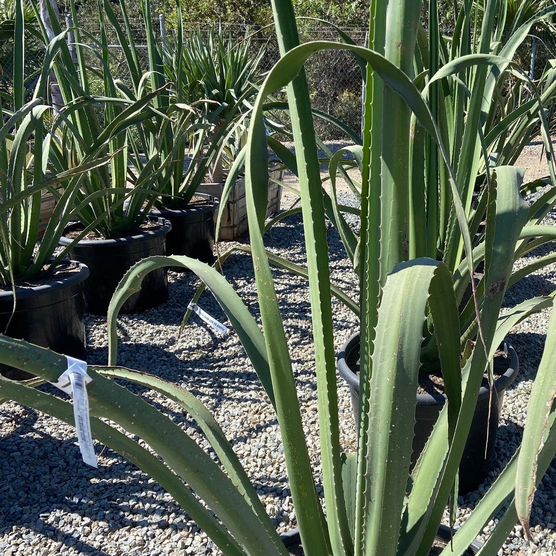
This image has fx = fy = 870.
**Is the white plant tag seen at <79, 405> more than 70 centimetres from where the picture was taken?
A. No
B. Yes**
B

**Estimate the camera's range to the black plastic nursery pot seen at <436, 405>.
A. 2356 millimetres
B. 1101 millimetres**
A

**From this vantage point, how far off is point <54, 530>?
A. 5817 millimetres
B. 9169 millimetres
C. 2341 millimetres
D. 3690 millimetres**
C

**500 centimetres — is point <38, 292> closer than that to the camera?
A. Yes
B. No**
A

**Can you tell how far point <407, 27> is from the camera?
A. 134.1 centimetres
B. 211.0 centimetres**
A

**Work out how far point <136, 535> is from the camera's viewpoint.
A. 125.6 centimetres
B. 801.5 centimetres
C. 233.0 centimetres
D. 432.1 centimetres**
C

